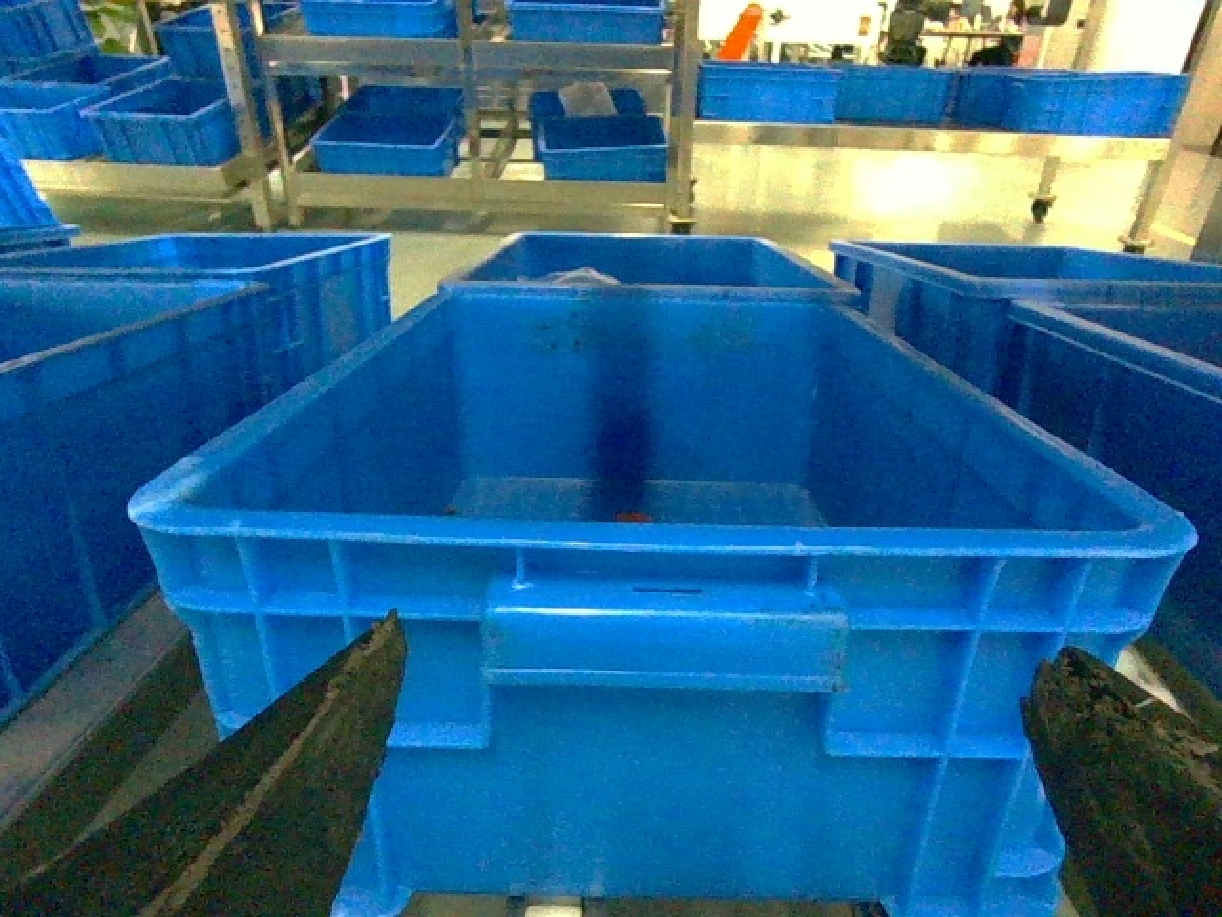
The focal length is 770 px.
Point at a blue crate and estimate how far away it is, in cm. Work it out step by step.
Pixel: (766, 667)
Edges: (168, 601), (1158, 601)
Size in the image = 1158 - 168 = 990 px
Actual size: about 29.8 cm
Distance = focal length * actual size / size in the image = 770 * 29.8 / 990 = 23.2 cm
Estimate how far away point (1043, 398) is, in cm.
59.4
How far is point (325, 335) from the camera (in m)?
0.83
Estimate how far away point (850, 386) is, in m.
0.55
